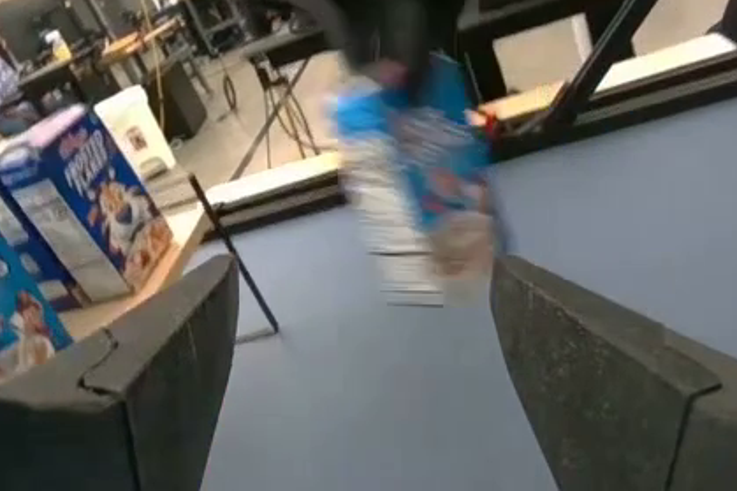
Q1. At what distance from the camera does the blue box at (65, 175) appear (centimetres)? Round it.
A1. 37 centimetres

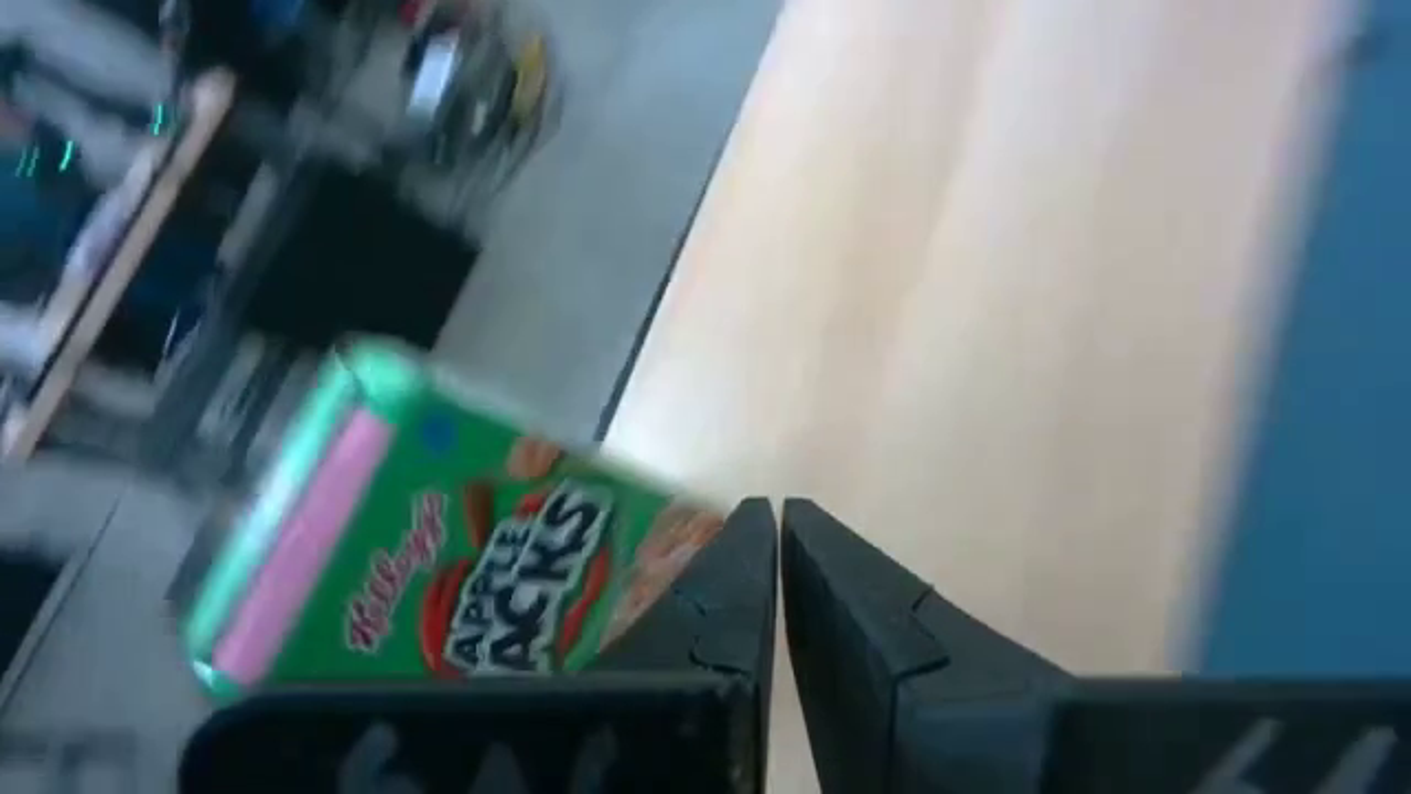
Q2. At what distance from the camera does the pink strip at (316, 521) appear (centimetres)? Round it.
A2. 13 centimetres

